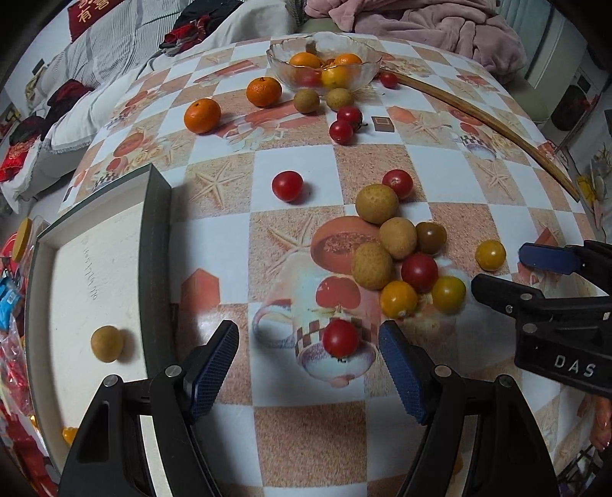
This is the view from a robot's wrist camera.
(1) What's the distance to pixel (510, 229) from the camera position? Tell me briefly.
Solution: Pixel (510, 229) has a depth from the camera of 14.9 cm.
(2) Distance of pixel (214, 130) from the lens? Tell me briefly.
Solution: Looking through the camera, pixel (214, 130) is about 19.8 cm away.
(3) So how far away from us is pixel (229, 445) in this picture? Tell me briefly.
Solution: Pixel (229, 445) is at a depth of 10.7 cm.
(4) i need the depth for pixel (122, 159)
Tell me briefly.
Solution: Pixel (122, 159) has a depth from the camera of 20.1 cm.
